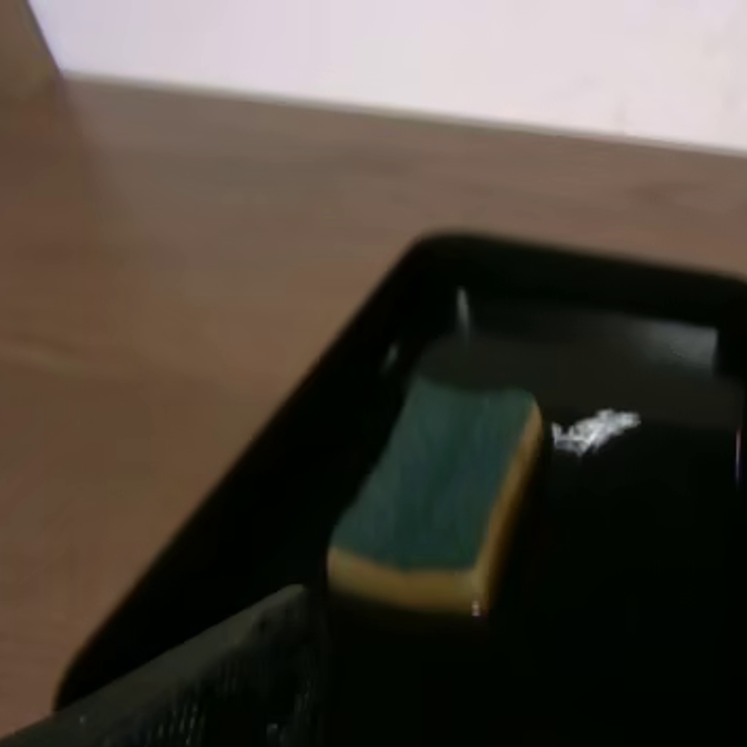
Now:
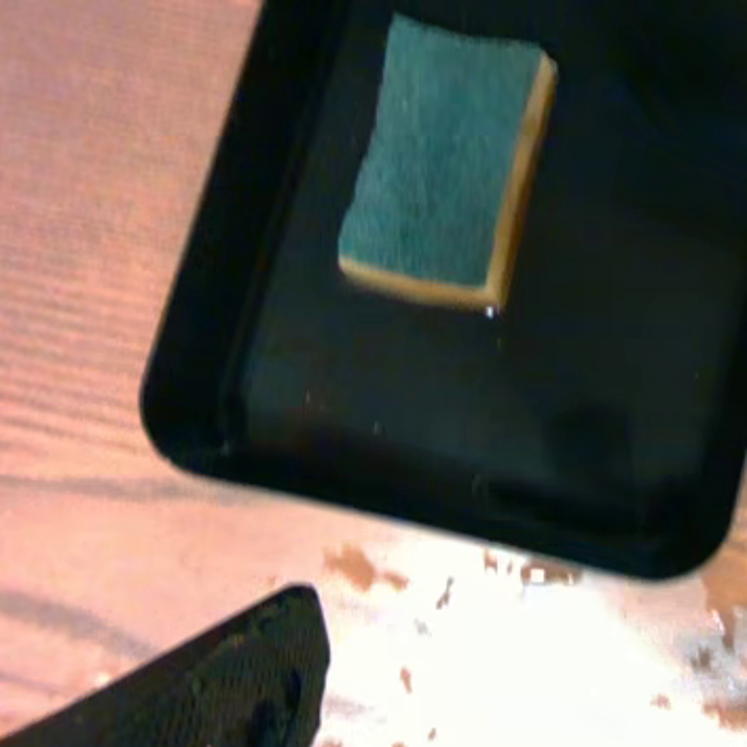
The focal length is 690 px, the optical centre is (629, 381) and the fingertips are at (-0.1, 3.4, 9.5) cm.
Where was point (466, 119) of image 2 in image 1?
[467, 447]
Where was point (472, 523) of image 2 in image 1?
out of view
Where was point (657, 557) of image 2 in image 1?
out of view
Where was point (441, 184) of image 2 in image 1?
[439, 493]
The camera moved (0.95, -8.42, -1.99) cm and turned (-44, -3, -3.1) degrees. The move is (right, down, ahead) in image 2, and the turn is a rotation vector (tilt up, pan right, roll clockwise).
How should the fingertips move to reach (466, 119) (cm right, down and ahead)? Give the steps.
In image 1: (467, 447)
Lens distortion: small
With the camera's turn undone = (467, 447) rotated by (44, 3, 3.1) degrees = (481, -177)
Parallax in y = -177 - 119 = -296 px
Pixels from centre = -177 - 381 = -558 px
Depth = (focal length * move down - pixels from centre * move ahead) / parallax = (690 * (-8.42) - (-558) * (-1.99)) / (-296) = (-5809.8 - 1110.42) / (-296) = -6920.22 / (-296) = 23.4 cm
Right of the camera = (x - centre x) * depth / focal length = (466 - 629) * 23.4 / 690 = -5.5 cm
Down from the camera = (y - centre y) * depth / focal length = (119 - 381) * 23.4 / 690 = -8.9 cm
From the fingertips = (right, down, depth) - fingertips = (-5.5, -8.9, 23.4) - (-0.1, 3.4, 9.5) = (-5.4, -12.3, 13.9) cm
Would the fingertips close on that exact spot? no
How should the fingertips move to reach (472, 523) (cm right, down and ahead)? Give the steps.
In image 1: out of view, so can't triangulate
Depth ~ 24.1 cm
Right of the camera = (x - centre x) * depth / focal length = (472 - 629) * 24.1 / 690 = -5.5 cm
Down from the camera = (y - centre y) * depth / focal length = (523 - 381) * 24.1 / 690 = 5.0 cm
From the fingertips = (right, down, depth) - fingertips = (-5.5, 5.0, 24.1) - (-0.1, 3.4, 9.5) = (-5.4, 1.6, 14.6) cm
Would the fingertips close on that exact spot? no
